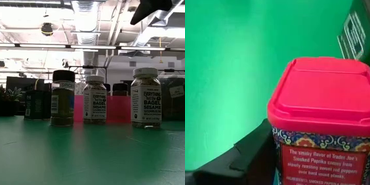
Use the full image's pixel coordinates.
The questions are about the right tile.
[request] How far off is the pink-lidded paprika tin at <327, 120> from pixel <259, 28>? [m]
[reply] My estimate is 0.213 metres.
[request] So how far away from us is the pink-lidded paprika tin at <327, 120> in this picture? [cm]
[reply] That's 7.7 centimetres.
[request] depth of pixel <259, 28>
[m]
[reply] Around 0.267 metres.
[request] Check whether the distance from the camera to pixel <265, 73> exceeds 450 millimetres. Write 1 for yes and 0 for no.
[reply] 0
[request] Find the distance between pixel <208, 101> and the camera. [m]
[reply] Roughly 0.236 metres from the viewpoint.
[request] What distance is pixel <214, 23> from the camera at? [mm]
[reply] Roughly 269 millimetres.
